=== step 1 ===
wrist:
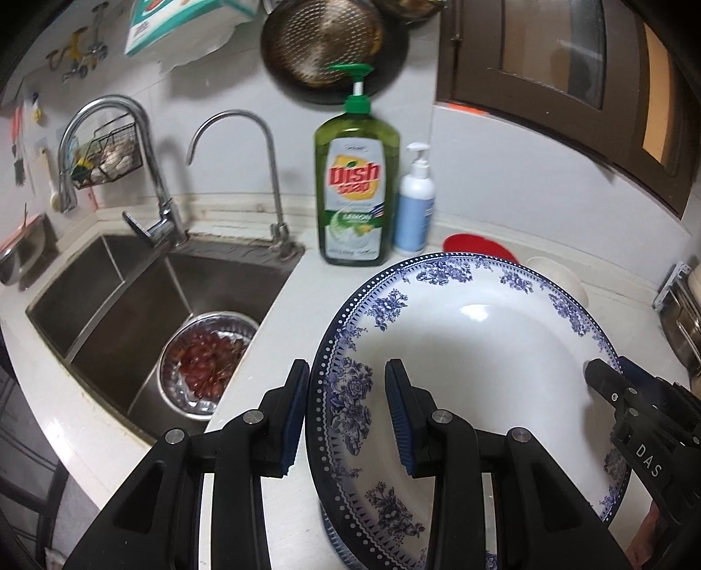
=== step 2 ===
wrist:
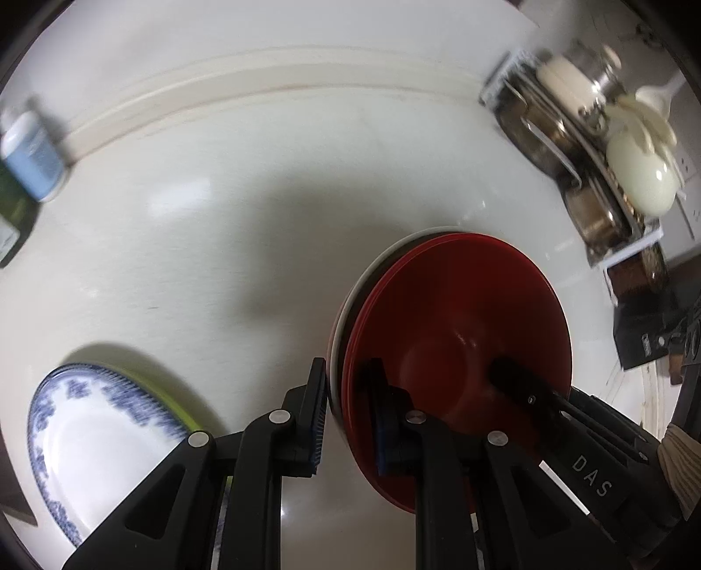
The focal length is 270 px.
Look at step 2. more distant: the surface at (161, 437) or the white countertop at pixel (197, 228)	the white countertop at pixel (197, 228)
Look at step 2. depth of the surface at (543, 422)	0.084 m
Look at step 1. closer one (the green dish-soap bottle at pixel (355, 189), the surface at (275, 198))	the green dish-soap bottle at pixel (355, 189)
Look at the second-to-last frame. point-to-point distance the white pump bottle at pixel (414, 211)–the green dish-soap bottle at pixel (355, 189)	0.101 m
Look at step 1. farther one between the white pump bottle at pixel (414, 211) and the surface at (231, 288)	the surface at (231, 288)
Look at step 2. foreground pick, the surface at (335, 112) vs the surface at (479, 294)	the surface at (479, 294)
